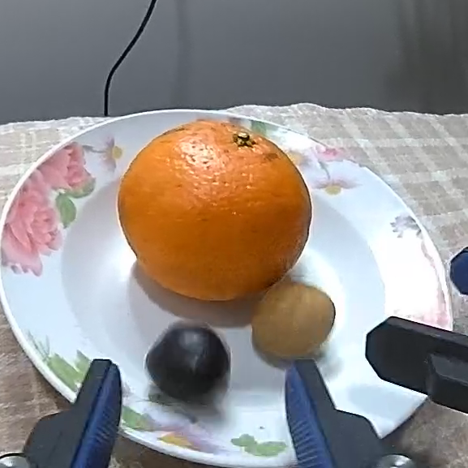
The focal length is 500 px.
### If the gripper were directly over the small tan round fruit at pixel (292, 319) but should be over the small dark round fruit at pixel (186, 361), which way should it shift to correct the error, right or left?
Left.

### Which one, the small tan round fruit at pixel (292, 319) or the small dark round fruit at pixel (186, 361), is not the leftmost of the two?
The small tan round fruit.

